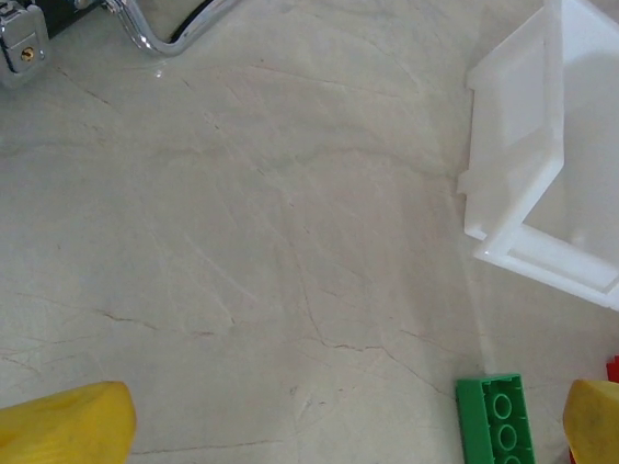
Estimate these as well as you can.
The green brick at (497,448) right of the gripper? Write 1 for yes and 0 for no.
1

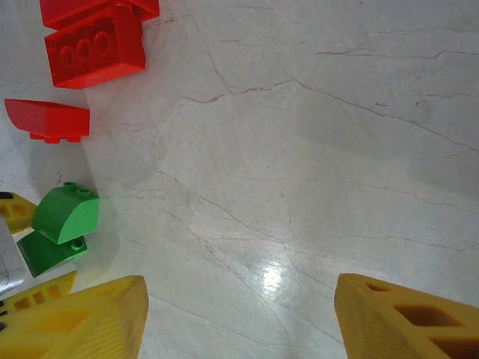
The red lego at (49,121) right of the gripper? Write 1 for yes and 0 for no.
0

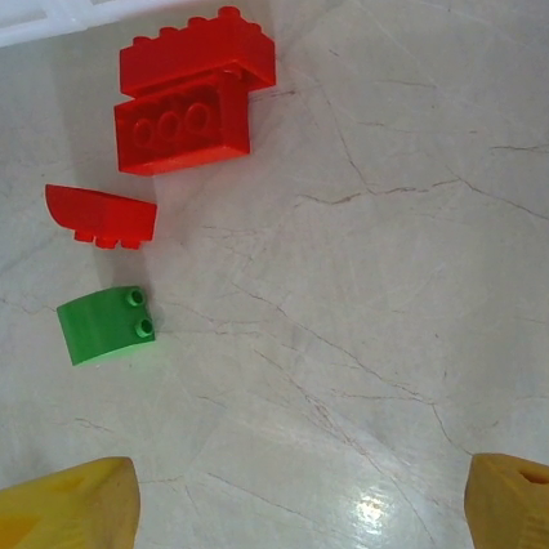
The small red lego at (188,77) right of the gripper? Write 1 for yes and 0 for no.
0

